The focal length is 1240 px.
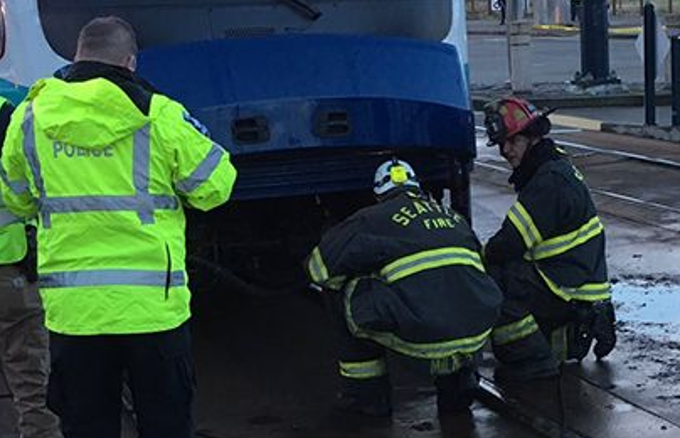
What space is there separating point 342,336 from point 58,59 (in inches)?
74.3

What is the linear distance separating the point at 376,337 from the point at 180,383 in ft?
4.89

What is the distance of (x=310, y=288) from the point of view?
310 inches

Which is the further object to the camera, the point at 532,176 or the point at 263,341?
the point at 263,341

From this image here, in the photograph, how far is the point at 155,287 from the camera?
4.12 m

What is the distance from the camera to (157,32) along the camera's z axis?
6.05 m

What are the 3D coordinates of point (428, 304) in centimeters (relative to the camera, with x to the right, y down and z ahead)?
(38, 37, 536)

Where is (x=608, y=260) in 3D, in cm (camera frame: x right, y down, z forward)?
(184, 29, 843)

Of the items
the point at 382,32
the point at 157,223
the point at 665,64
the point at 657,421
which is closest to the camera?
the point at 157,223

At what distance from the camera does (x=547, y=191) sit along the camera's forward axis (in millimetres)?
5939

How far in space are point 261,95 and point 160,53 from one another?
53 centimetres

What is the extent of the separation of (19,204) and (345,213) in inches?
106

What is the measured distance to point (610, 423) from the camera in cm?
535

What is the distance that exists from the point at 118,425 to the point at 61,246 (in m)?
0.66

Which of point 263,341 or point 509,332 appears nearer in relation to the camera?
point 509,332

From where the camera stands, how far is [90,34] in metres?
4.13

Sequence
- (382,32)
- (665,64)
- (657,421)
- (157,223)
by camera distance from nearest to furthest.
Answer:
(157,223)
(657,421)
(382,32)
(665,64)

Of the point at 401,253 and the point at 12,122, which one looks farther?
the point at 401,253

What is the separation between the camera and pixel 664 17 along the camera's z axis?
1651 inches

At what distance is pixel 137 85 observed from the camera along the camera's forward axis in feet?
13.5

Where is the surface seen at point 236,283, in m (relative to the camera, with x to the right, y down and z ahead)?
(-0.52, 0.33, 6.40)

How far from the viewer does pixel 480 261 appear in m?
5.54

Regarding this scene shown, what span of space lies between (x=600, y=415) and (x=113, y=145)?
8.49ft
